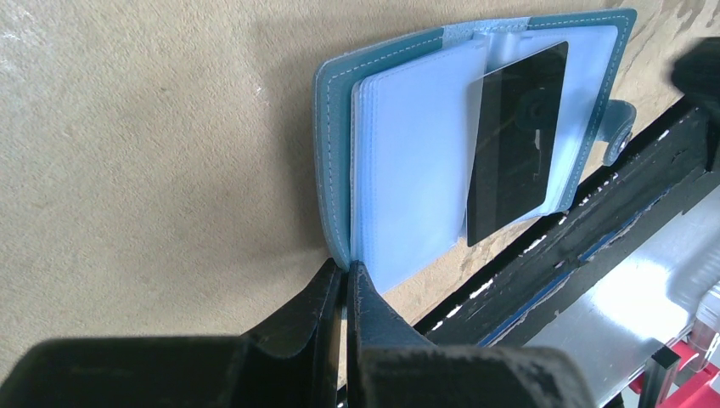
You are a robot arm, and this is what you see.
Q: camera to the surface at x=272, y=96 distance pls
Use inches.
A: Estimated at 4.5 in.
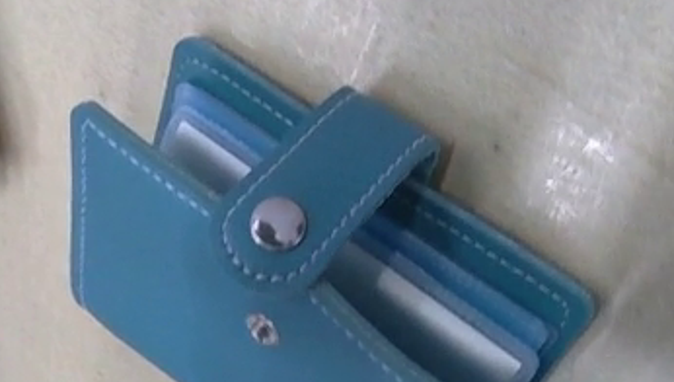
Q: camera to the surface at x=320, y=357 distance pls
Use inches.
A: Estimated at 6.2 in.
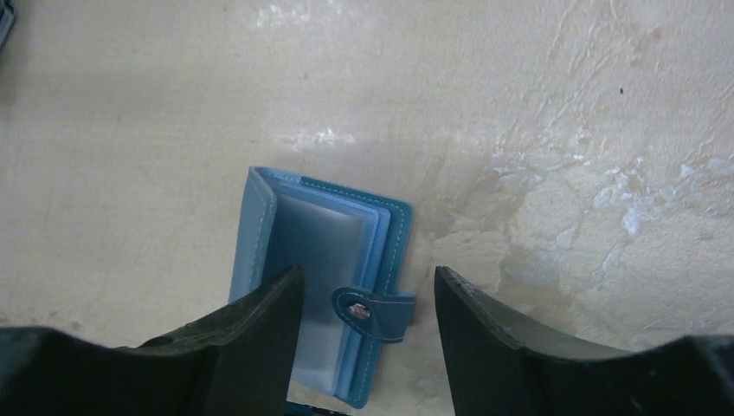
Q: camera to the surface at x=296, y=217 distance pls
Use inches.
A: Estimated at 6.3 in.
